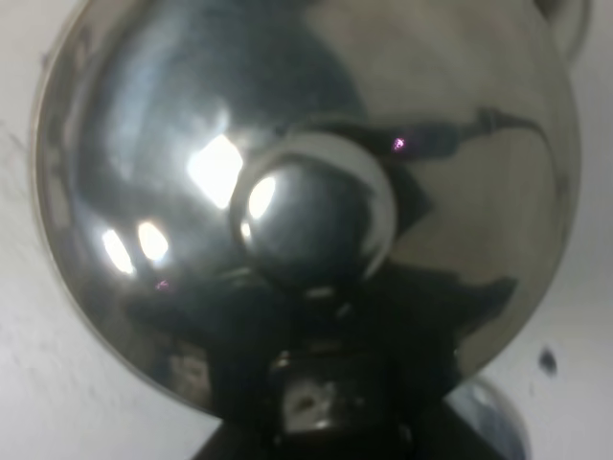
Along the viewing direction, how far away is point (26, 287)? That's 252mm.
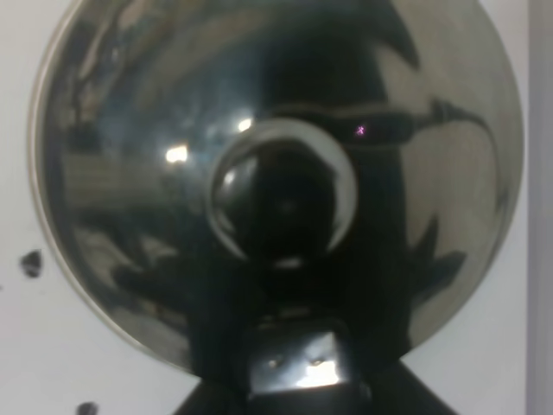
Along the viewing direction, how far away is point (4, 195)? That's 199mm.
